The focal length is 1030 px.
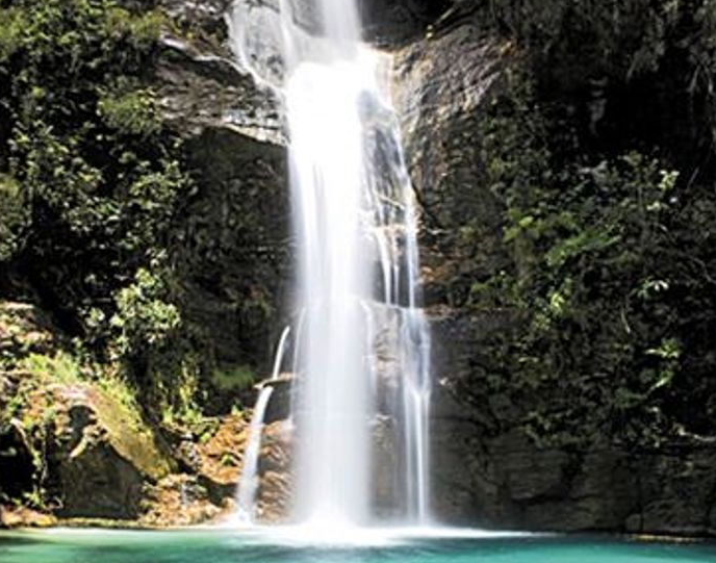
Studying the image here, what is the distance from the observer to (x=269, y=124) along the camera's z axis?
52.7 ft

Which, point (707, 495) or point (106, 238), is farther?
point (106, 238)

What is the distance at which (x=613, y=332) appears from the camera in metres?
13.6

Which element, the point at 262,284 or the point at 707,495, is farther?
the point at 262,284

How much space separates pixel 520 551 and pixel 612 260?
4.65 m

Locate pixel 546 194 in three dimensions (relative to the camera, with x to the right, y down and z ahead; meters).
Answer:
(2.73, -1.27, 14.97)

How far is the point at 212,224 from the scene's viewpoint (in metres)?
15.5

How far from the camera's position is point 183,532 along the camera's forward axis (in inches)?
467

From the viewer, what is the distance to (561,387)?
13538mm

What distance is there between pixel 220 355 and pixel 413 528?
3788 mm

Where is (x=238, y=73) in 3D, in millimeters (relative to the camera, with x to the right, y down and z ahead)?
(-1944, -3396, 16532)

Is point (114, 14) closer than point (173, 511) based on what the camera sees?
No

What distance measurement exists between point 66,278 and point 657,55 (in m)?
8.84

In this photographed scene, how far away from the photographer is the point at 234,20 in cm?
1838

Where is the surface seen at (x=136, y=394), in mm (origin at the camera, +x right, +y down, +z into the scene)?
(-2961, 1513, 13794)

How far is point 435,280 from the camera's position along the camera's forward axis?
15288 mm

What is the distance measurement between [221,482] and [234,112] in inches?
227

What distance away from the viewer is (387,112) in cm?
1757

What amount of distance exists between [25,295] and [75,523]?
379 cm

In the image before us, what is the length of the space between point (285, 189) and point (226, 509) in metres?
5.03

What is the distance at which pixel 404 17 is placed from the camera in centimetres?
1990
